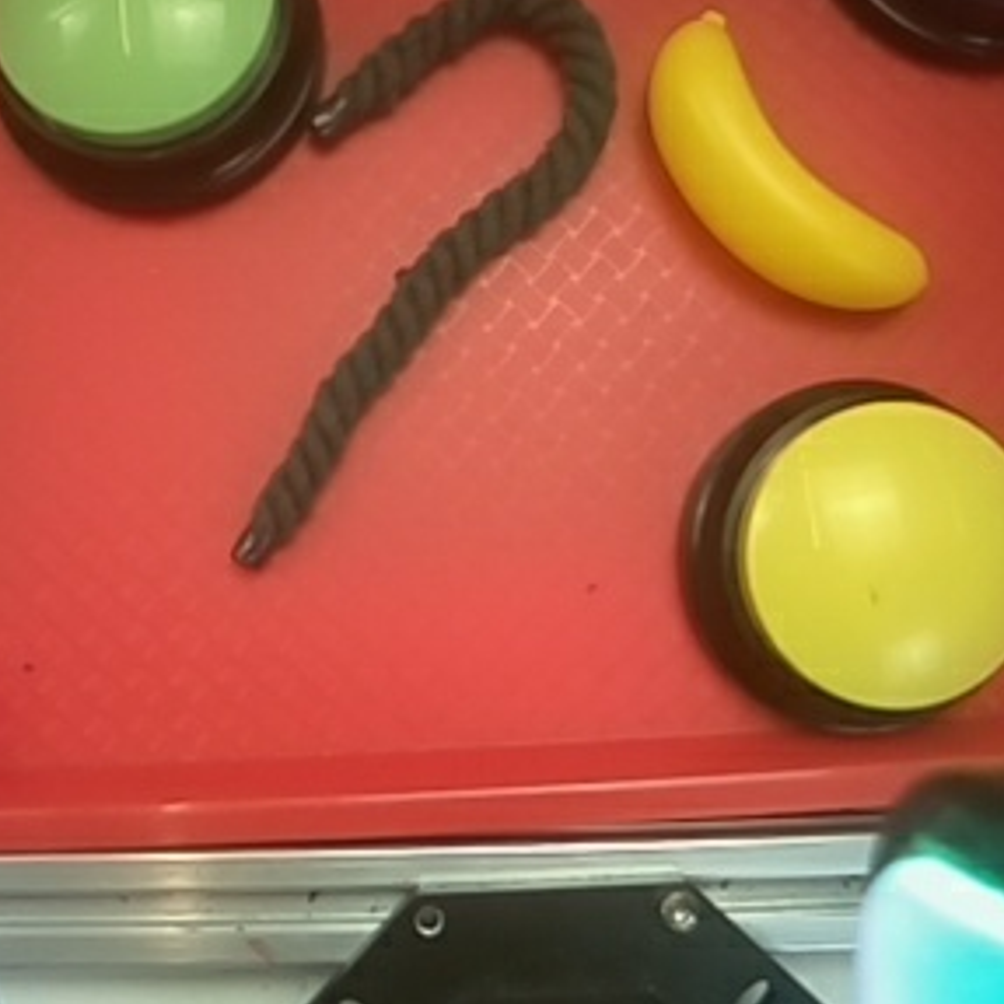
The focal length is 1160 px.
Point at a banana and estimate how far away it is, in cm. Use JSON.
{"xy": [771, 169], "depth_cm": 28.3}
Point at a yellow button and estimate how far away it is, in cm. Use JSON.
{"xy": [883, 554], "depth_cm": 27.2}
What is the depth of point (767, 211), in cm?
28.4
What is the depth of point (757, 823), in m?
0.297
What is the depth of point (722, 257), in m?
0.303
